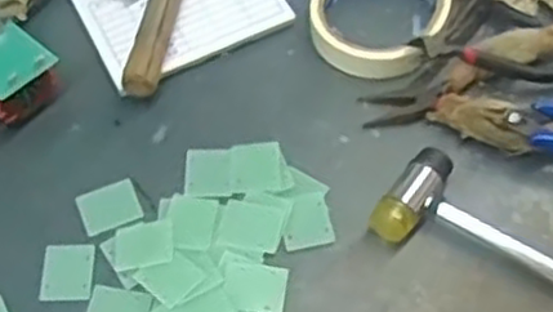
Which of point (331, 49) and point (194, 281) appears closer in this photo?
point (194, 281)

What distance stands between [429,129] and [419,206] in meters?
0.069

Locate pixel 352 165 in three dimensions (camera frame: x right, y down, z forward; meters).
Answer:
(0.047, 0.006, 0.534)

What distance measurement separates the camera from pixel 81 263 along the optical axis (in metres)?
0.508

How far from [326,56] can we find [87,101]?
16.1 cm

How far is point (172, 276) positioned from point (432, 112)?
0.638 feet

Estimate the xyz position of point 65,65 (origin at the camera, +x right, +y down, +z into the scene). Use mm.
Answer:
(-143, -61, 586)

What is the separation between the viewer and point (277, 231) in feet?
1.675

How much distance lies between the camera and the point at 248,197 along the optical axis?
1.716ft

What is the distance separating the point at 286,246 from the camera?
1.659 feet

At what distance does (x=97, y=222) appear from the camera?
521 millimetres

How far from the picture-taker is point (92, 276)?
50.4 cm

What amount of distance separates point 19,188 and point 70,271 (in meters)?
0.071

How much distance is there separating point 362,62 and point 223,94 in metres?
0.094

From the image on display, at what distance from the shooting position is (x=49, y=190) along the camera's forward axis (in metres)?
0.537

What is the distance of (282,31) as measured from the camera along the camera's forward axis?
0.600 m

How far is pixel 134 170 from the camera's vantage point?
1.784 feet

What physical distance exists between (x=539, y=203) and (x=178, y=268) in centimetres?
22.1

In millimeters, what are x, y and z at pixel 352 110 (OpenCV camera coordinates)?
(49, -29, 560)

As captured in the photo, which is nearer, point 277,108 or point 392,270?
point 392,270

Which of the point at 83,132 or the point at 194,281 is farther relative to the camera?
the point at 83,132
